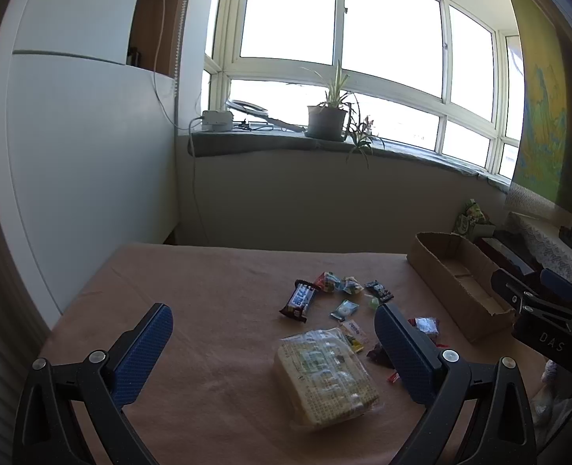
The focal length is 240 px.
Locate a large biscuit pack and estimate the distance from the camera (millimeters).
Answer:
(326,371), 208 millimeters

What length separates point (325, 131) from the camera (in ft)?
2.49

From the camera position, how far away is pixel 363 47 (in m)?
1.21

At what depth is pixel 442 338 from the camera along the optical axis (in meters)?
0.28

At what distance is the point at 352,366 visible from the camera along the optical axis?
21.7cm

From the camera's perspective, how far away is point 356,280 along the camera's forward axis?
409 mm

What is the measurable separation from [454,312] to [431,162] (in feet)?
2.28

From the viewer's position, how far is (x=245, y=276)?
15.41 inches

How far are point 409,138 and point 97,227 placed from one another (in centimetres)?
180.8

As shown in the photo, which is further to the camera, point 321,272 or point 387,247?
point 387,247

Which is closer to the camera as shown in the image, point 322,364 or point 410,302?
point 322,364

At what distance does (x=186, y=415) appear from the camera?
0.17 metres

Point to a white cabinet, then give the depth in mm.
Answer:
(82, 162), 287 mm

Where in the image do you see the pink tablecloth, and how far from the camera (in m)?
[208, 288], 0.355 m

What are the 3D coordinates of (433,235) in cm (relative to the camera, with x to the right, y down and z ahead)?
(32.9, 0.5, 46.7)

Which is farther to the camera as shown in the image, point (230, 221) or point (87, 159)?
point (230, 221)

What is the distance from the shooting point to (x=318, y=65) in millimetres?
1241

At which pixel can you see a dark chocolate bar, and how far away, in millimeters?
(298, 300), 328 millimeters

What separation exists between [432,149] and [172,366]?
1.98 m

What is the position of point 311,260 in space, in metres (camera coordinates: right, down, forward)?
(0.048, 0.052, 0.455)

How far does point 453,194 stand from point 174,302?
3.534ft
